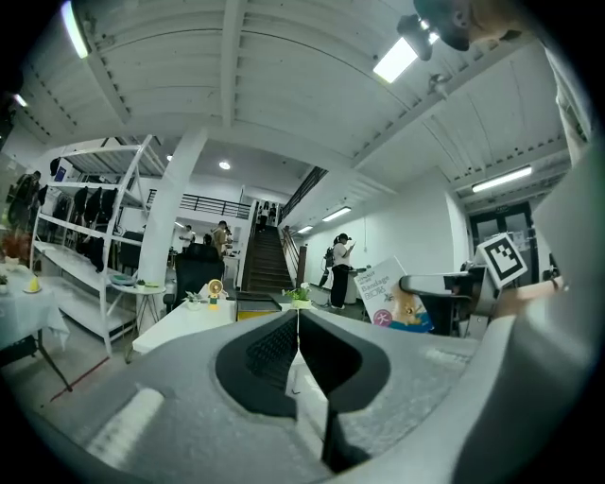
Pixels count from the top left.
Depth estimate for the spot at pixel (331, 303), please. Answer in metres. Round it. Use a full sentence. From where the picture was taken, the spot at pixel (331, 303) is about 2.76 metres away.
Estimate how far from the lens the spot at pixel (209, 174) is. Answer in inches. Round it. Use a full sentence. The spot at pixel (209, 174) lies at roughly 266 inches from the camera.
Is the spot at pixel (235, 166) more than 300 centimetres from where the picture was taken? Yes.
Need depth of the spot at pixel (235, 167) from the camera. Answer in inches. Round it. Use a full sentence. The estimated depth of the spot at pixel (235, 167) from the camera is 255 inches.
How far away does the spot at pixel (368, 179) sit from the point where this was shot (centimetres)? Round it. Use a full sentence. The distance from the camera to the spot at pixel (368, 179) is 243 centimetres.
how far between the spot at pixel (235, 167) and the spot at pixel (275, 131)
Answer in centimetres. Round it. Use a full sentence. The spot at pixel (275, 131) lies at a distance from the spot at pixel (235, 167) of about 588 centimetres.
